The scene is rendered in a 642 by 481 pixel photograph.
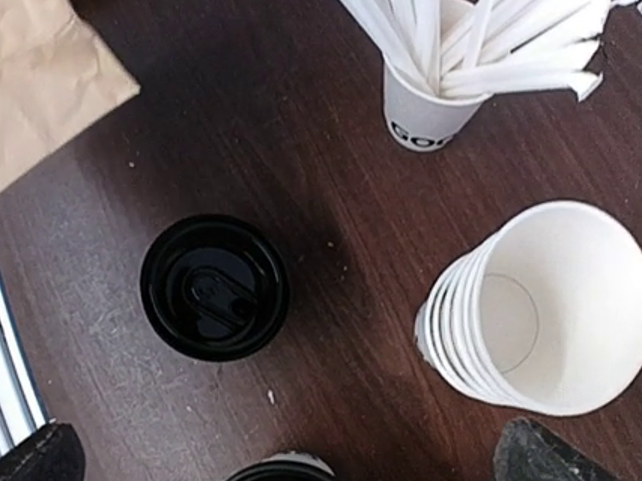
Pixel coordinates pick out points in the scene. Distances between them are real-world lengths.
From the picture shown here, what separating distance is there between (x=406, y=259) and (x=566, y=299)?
0.612 ft

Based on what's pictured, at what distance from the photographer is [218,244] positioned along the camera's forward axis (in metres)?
0.315

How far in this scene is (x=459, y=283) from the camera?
23.0 cm

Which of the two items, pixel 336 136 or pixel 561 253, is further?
pixel 336 136

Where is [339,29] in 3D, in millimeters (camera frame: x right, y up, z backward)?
(18, 192, -440)

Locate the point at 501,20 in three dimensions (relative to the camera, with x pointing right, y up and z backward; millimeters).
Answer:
(113, 132, -279)

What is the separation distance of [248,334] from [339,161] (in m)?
0.174

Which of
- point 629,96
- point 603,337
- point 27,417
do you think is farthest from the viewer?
point 629,96

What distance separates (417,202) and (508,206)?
0.079 meters

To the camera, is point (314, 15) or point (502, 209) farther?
point (314, 15)

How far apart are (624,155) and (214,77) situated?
1.262 ft

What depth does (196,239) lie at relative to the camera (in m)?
0.305

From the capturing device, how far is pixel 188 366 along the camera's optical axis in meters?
0.376

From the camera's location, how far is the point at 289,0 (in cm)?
44.7

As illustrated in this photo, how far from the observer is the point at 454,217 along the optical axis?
15.79 inches

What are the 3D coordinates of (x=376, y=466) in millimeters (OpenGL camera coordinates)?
(44, -171, -360)

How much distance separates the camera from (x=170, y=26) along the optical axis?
0.443 meters

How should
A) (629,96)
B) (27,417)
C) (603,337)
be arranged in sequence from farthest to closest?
(629,96), (27,417), (603,337)

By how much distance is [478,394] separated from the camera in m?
0.239

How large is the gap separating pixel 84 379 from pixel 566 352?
345mm

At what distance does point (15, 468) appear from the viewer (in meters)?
0.072

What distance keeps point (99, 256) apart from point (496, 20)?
13.65 inches

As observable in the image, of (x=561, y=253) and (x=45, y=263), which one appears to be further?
(x=45, y=263)
